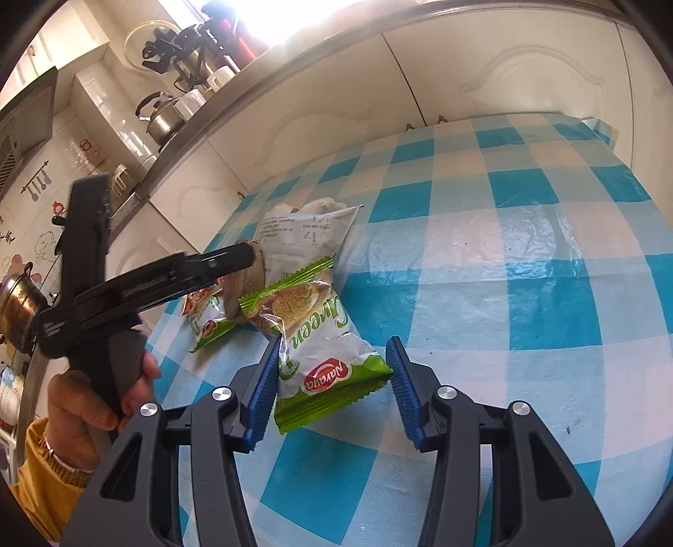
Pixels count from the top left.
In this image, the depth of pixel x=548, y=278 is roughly 112mm.
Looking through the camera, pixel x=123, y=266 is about 600mm away.
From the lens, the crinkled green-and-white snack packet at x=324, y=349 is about 107mm away.
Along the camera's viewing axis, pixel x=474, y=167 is 208mm out.
